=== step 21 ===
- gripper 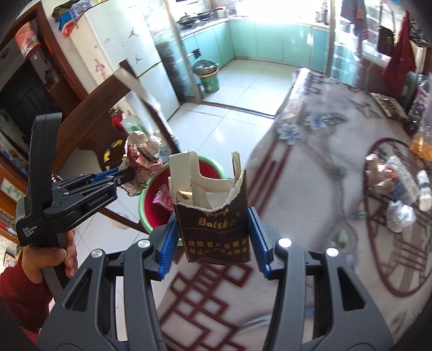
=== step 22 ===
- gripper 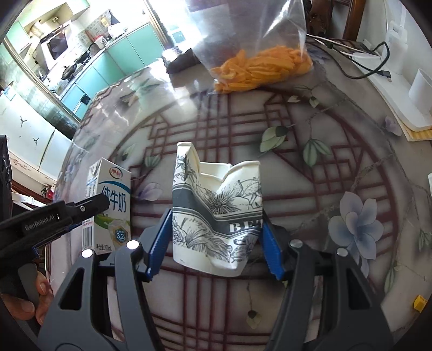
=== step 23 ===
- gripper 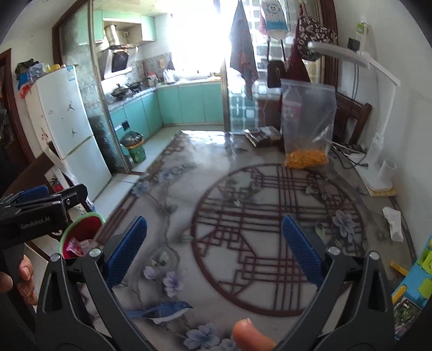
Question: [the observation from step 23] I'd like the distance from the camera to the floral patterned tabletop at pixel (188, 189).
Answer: About 17.7 inches

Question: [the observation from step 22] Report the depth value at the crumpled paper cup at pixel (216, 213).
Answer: About 4.1 inches

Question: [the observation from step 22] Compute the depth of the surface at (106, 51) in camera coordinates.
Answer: About 63.8 inches

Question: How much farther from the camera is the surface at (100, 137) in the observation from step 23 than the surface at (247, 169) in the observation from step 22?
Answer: 59.0 inches

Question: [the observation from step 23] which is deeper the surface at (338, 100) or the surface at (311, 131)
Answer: The surface at (338, 100)

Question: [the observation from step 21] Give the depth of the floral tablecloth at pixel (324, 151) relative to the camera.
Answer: About 11.8 inches

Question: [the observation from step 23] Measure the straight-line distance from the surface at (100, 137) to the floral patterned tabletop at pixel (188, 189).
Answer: About 70.5 inches

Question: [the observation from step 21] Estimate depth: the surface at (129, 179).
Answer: About 8.3 inches

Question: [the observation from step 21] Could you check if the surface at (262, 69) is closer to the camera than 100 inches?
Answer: Yes

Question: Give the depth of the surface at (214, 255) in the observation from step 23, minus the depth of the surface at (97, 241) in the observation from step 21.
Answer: -31.3 inches

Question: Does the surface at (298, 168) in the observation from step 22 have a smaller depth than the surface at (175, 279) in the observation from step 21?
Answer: Yes

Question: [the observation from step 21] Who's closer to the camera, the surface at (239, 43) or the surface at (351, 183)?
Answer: The surface at (351, 183)

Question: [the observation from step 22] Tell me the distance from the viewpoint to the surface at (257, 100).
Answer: About 8.1 inches

